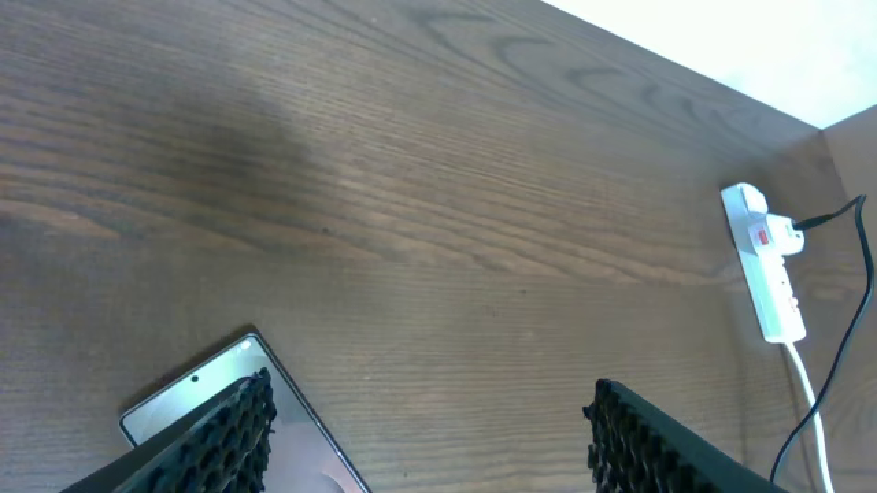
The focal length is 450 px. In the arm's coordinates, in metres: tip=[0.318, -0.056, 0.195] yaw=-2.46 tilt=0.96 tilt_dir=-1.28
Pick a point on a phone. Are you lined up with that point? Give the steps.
Phone: pixel (309, 463)
Going straight down, the gripper lands at: (272, 422)
Error right in the image: about 0.024 m
Error up in the image: about -0.022 m
Image right, in the arm's axes = (cos(yaw), sin(yaw)) = (cos(-2.46), sin(-2.46)) = (-0.777, -0.630)
Image up, in the arm's axes = (-sin(yaw), cos(yaw)) = (0.630, -0.777)
Move = error right * image right + error up * image up = 0.024 * (-0.777, -0.630) + (-0.022) * (0.630, -0.777) = (-0.033, 0.002) m
Goal = tip + move = (0.318, -0.056) + (-0.033, 0.002) = (0.285, -0.054) m
Length of the move = sqrt((-0.033)^2 + 0.002^2) = 0.033 m
Lined up (within 0.02 m)? 0.033 >= 0.02, so no
